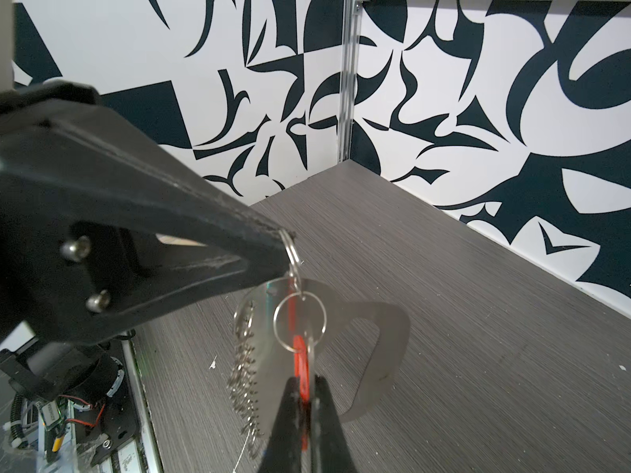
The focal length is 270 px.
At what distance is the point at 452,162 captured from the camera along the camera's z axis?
653mm

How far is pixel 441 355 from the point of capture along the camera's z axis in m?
0.428

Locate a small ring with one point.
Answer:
[293, 256]

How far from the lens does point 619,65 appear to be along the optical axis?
0.406 meters

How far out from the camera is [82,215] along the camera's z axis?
0.220 feet

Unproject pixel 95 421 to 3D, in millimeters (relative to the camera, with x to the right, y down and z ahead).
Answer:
(-301, 237, 348)

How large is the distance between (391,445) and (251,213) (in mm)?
384

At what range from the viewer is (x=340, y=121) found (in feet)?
2.802

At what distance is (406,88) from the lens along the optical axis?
670 mm

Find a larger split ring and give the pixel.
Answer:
(300, 323)

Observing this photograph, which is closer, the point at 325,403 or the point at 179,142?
the point at 325,403

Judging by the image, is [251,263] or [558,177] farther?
[558,177]

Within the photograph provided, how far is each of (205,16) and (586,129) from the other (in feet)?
2.319

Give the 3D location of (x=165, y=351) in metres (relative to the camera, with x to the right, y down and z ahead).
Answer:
(-0.254, 0.181, 0.434)

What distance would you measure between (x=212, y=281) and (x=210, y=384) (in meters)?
0.383

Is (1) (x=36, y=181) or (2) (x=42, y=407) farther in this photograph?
(2) (x=42, y=407)

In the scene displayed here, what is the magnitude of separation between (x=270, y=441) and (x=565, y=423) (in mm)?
497

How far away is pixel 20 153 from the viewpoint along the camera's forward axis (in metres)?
0.060

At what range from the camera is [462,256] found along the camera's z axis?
1.905 feet
